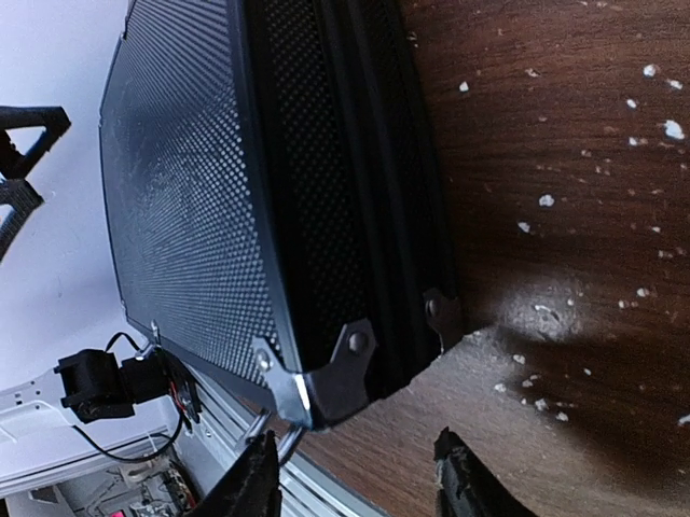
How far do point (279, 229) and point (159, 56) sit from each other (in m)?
0.108

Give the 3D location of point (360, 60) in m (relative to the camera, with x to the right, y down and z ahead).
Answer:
(0.003, -0.053, 0.090)

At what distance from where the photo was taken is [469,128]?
10.1 centimetres

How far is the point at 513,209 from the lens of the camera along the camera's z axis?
0.314 ft

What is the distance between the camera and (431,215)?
105mm

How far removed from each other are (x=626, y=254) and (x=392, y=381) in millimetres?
68

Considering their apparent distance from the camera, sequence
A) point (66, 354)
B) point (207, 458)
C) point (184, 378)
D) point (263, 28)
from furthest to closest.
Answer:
1. point (66, 354)
2. point (207, 458)
3. point (184, 378)
4. point (263, 28)

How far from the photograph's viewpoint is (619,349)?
7.8cm

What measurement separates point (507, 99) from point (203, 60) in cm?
8.6

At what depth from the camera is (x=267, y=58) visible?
0.237 feet

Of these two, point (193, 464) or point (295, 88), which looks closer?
point (295, 88)

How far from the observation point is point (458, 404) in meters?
0.121

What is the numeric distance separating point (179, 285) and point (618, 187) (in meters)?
0.145

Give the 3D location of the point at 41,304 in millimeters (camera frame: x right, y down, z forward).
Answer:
(-540, 84, 477)

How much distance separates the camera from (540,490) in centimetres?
9.9

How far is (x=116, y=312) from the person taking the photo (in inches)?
22.51

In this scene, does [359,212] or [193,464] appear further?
[193,464]

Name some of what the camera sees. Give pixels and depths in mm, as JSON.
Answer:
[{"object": "case", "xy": [195, 194], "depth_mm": 100}, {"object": "brown table", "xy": [561, 162], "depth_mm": 83}]
